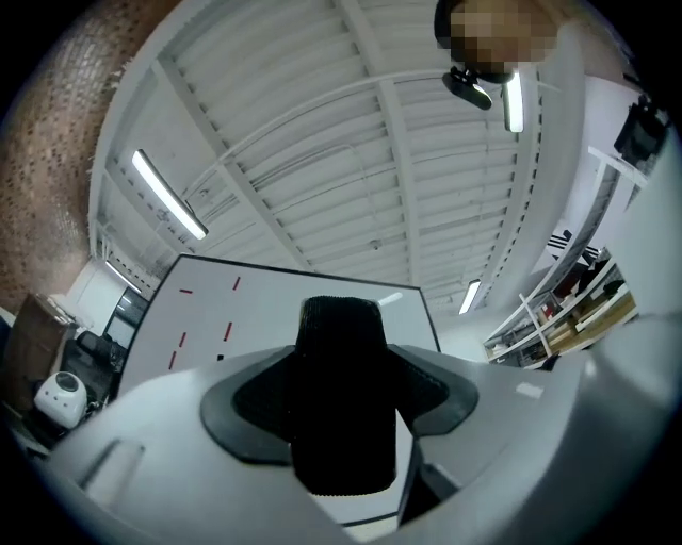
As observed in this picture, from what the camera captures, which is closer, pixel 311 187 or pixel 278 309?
pixel 278 309

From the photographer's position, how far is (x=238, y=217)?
5.942 ft

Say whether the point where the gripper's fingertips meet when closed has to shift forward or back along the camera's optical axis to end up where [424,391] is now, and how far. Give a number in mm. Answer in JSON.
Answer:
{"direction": "back", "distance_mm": 44}

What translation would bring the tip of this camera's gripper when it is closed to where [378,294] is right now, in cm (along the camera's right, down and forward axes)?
(16.3, 5.5, 59.5)

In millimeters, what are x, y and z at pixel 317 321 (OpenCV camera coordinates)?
(-15, 33, 99)

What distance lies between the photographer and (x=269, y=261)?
8.010 feet

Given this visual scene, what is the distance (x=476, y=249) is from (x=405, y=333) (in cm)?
272.0

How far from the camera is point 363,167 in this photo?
143.2 cm

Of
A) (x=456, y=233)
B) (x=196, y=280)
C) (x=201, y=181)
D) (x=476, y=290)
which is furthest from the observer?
(x=476, y=290)

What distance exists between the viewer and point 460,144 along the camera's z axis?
3.764ft

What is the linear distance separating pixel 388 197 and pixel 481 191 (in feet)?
4.04

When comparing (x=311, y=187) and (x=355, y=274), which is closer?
(x=311, y=187)

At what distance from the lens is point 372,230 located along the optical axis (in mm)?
2028

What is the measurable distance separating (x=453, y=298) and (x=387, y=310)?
145.91 inches

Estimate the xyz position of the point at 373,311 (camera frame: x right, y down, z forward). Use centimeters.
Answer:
(2.3, 2.9, 10.8)

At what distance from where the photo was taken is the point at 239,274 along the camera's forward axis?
60.3 cm

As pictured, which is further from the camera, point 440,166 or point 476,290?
point 476,290

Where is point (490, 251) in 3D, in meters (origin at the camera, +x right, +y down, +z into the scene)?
(2.717, -0.334, 2.282)

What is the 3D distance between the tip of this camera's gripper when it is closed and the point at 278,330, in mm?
472

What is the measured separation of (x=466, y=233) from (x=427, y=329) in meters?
2.19

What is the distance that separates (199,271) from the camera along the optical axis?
55.5 centimetres

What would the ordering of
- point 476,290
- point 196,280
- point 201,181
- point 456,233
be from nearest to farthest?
point 196,280 < point 201,181 < point 456,233 < point 476,290

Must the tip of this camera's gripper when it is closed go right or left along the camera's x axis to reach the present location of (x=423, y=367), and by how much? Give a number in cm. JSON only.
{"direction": "right", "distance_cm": 3.5}

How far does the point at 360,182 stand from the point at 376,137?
469 mm

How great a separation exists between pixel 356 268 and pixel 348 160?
161.8 centimetres

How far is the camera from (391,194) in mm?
1644

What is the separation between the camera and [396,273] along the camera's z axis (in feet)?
8.87
